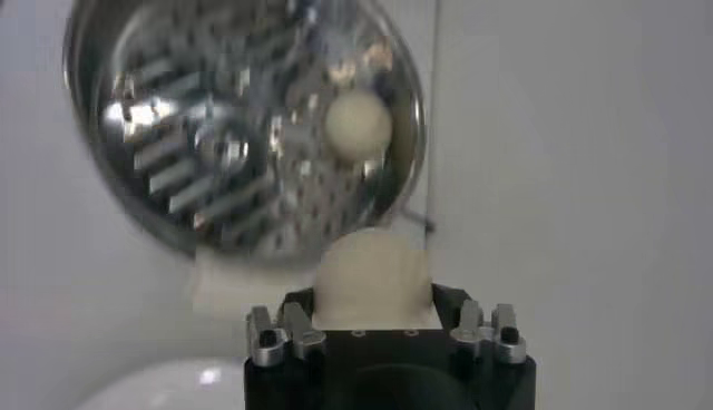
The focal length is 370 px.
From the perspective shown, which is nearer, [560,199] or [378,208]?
[378,208]

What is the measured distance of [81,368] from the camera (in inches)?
15.22

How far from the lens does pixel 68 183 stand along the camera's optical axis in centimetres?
40.9

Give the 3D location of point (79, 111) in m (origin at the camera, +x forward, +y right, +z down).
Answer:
(0.248, -0.191, -0.068)

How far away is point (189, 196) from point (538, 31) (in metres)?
0.505

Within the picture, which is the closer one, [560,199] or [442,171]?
[560,199]

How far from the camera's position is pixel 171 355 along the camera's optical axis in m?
0.423

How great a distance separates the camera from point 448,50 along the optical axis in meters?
0.674

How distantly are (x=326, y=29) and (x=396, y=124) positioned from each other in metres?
0.130

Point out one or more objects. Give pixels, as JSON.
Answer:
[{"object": "baozi", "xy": [371, 275]}]

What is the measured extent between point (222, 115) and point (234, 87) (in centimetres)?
3.3

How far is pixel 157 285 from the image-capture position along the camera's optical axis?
1.411 feet

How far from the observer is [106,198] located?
423mm

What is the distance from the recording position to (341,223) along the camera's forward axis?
1.251 feet

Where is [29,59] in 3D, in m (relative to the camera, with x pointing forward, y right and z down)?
(0.414, -0.375, -0.173)

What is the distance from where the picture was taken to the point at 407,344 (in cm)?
15.6

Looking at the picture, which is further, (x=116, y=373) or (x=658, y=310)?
(x=116, y=373)

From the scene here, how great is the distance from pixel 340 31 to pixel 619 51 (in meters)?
0.317
